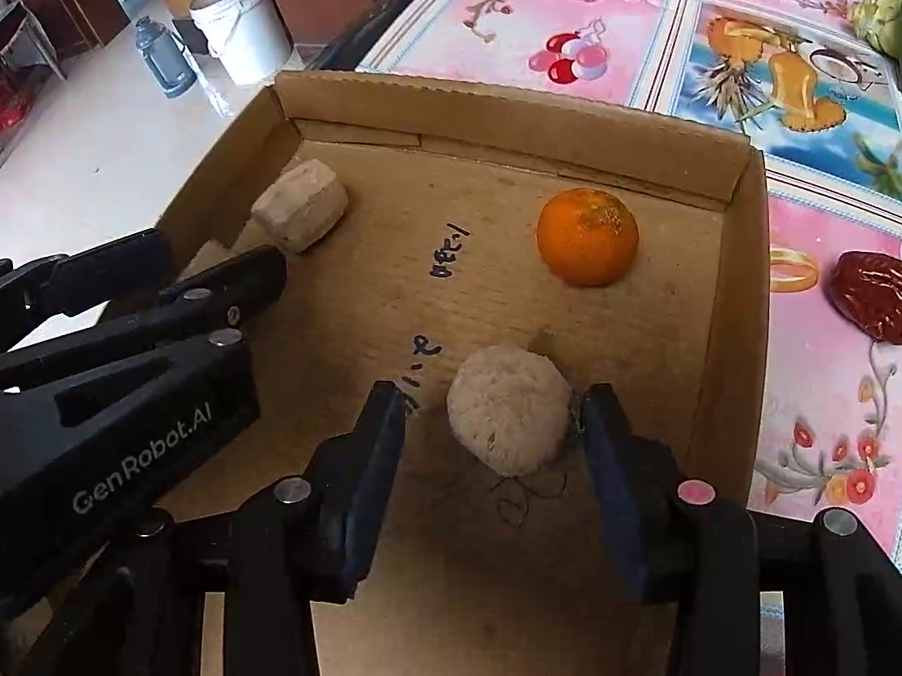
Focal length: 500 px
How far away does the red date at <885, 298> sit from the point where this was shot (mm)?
129 mm
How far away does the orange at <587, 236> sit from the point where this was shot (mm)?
148 mm
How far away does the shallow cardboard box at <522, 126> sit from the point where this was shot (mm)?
176 mm
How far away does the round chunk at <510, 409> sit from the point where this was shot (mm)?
117 mm
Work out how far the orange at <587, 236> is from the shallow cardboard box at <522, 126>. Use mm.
53 mm
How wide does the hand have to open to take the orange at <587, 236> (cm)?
3.3 cm
